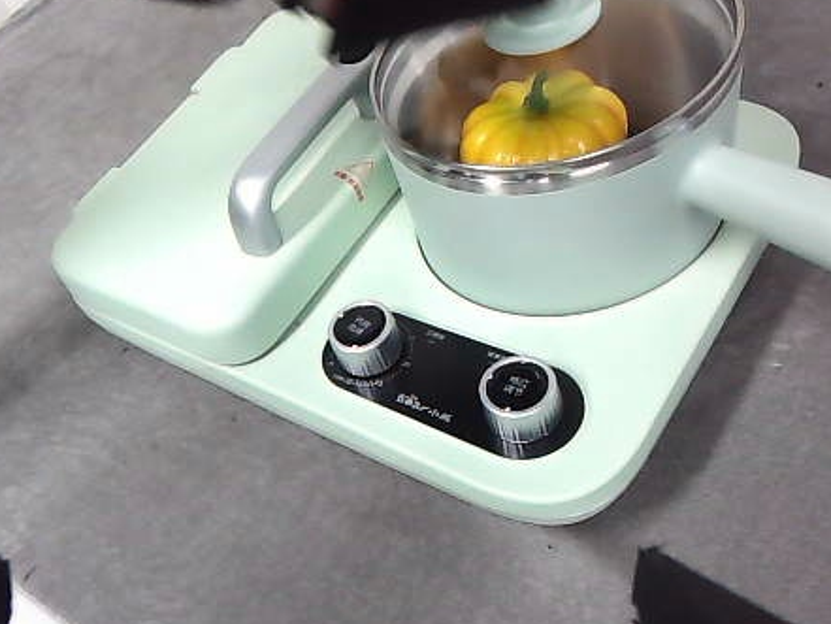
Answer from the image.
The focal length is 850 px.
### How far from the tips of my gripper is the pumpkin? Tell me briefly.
That's about 33.5 centimeters.

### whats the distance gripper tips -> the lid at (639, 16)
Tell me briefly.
Estimated at 36.4 centimeters.

